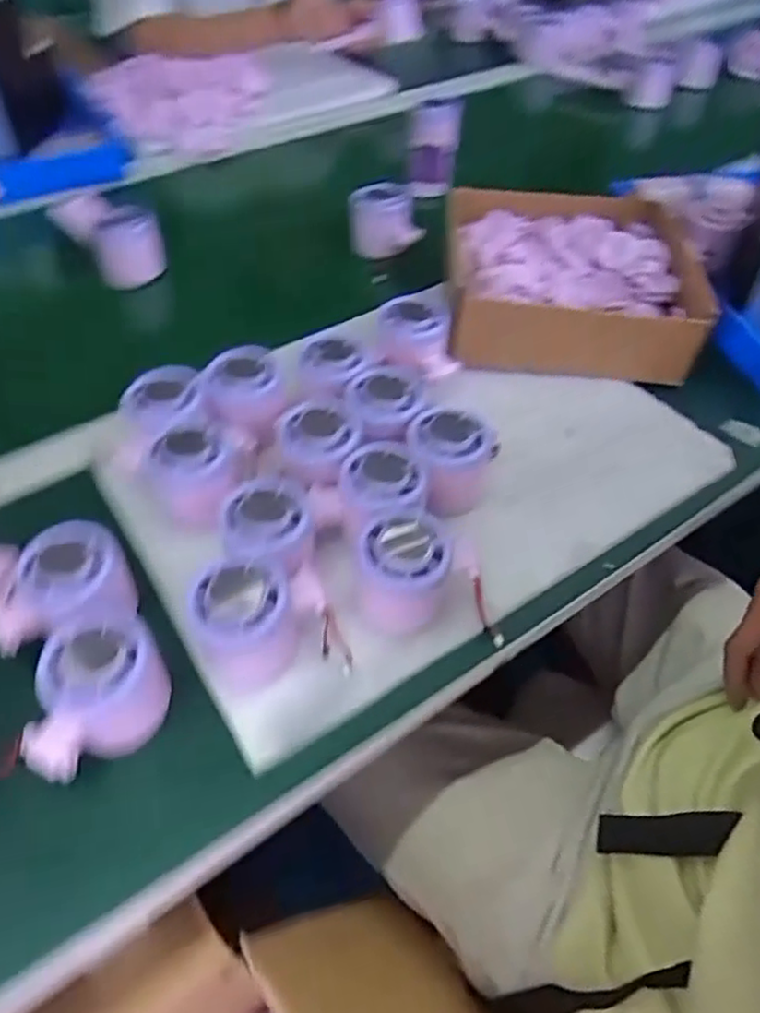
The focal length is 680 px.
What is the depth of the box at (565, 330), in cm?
59.8
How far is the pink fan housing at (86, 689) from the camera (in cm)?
36.4
